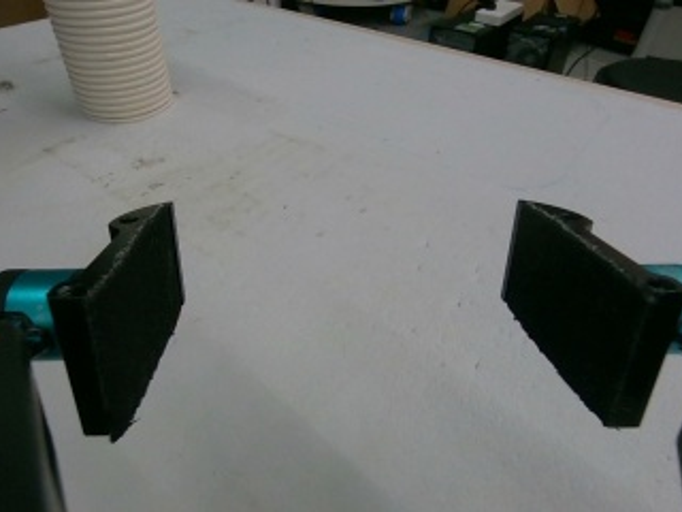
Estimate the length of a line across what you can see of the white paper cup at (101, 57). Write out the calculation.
Physical size ≈ 6.7 cm
Edge pixels: (66, 65), (160, 46)
Size in the image = √((160 − 66)² + (65 − 46)²) = 96 px
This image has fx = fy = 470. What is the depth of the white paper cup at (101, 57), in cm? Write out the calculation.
Depth = focal length × physical size / size in the image = 470 × 6.7 / 96 = 32.8 cm
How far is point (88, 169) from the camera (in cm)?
29.8
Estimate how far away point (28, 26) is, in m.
0.54
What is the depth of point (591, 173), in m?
0.29
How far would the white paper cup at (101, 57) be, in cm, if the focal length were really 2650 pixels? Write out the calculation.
Depth = focal length × physical size / size in the image = 2650 × 6.7 / 96 = 184.9 cm
